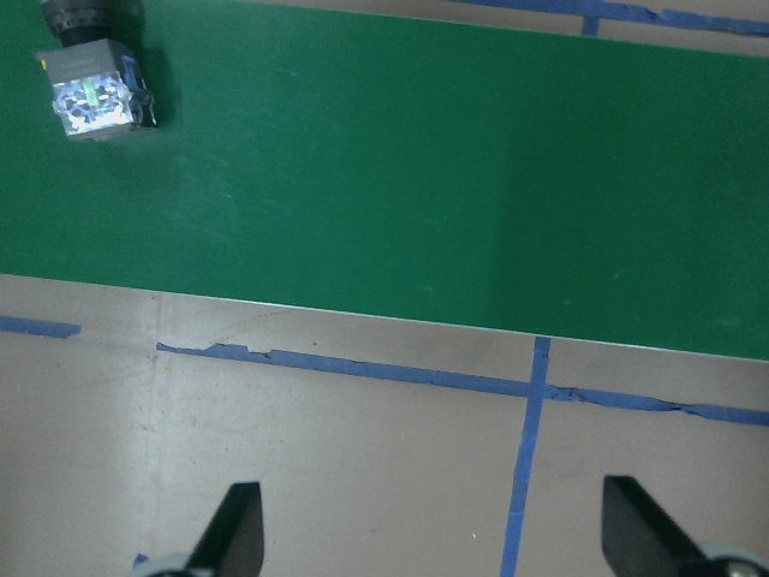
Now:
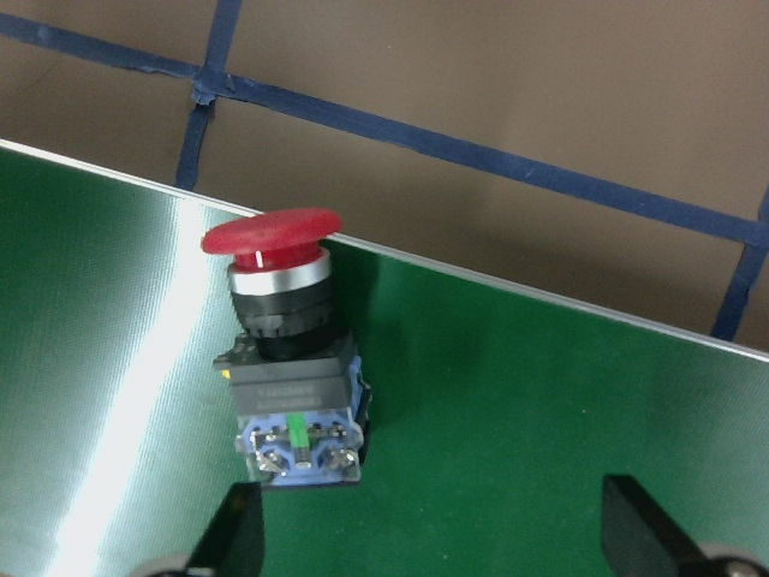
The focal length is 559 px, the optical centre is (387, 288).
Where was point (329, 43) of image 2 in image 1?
out of view
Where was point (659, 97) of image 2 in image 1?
out of view
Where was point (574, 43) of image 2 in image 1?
out of view
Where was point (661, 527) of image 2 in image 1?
on the gripper
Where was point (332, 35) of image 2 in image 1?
out of view
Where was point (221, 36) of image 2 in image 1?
out of view
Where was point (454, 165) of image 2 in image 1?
out of view
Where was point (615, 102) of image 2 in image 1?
out of view
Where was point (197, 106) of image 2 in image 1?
out of view
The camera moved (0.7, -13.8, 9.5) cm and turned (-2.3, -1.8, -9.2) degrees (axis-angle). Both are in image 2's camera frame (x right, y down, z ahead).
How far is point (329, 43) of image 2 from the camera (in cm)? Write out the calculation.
In image 1: out of view, so can't triangulate
Estimated depth ≈ 23.7 cm
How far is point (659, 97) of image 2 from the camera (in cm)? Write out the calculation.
In image 1: out of view, so can't triangulate
Estimated depth ≈ 23.0 cm
